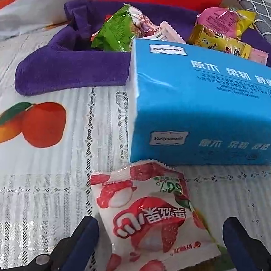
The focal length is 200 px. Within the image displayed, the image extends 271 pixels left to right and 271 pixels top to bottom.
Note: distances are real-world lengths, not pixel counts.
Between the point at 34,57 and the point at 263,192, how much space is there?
245 millimetres

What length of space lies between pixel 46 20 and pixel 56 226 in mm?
333

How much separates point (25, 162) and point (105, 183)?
2.79 inches

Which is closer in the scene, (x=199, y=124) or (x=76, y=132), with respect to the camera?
(x=199, y=124)

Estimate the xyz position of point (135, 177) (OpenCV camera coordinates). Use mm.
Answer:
(0, 27, 125)

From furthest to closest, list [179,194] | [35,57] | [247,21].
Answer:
[247,21] → [35,57] → [179,194]

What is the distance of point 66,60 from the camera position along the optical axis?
0.17 m

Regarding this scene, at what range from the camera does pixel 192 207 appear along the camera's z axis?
0.12 m

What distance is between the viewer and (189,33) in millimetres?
295

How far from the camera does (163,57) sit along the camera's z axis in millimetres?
131

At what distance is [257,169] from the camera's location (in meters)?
0.15

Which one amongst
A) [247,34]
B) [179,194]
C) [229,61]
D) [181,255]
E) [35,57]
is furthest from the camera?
[247,34]

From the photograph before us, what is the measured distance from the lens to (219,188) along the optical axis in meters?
0.14

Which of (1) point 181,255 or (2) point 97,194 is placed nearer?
(1) point 181,255

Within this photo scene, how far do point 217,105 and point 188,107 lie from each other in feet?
0.06

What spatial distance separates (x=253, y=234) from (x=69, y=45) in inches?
9.81

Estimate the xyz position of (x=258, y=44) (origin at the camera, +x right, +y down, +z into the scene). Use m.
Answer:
(0.220, -0.183, 0.293)

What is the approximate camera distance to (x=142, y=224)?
0.325 feet

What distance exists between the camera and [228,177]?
145 millimetres

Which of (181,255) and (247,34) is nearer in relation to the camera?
(181,255)

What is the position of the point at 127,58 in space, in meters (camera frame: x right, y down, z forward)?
(-0.009, -0.071, 0.174)

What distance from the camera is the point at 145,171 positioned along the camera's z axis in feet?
0.42

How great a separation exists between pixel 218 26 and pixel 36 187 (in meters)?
0.30
